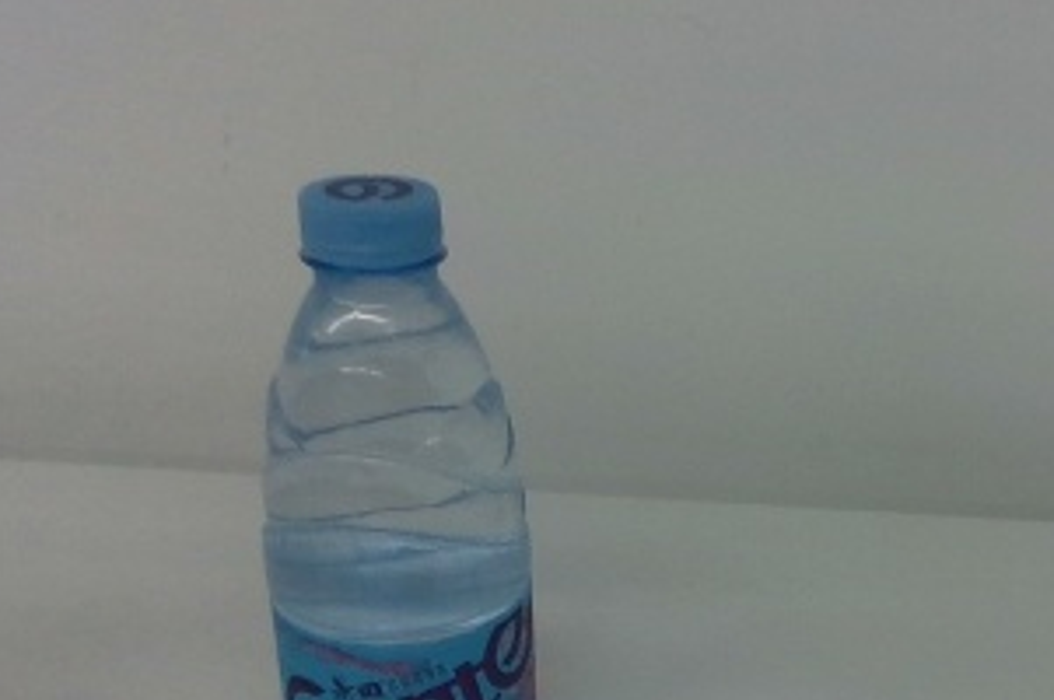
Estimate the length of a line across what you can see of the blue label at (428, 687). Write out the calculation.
Physical span ~ 6.5 cm
Edges: (285, 696), (534, 682)
Span in the image = sqrt((534 - 285)**2 + (696 - 682)**2) = 249 px
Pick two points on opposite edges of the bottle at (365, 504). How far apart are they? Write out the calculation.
Physical span ~ 6.3 cm
Edges: (268, 514), (519, 489)
Span in the image = sqrt((519 - 268)**2 + (514 - 489)**2) = 252 px
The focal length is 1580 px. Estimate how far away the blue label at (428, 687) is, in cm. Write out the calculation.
Distance from the camera = focal length * physical span / span in the image = 1580 * 6.5 / 249 = 41.2 cm
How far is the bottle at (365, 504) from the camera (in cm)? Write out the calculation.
Distance from the camera = focal length * physical span / span in the image = 1580 * 6.3 / 252 = 39.5 cm
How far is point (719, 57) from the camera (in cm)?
58.2
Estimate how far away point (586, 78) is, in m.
0.587
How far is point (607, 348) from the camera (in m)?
0.635
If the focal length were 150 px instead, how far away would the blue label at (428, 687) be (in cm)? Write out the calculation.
Distance from the camera = focal length * physical span / span in the image = 150 * 6.5 / 249 = 3.9 cm
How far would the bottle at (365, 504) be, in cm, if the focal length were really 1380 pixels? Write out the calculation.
Distance from the camera = focal length * physical span / span in the image = 1380 * 6.3 / 252 = 34.5 cm
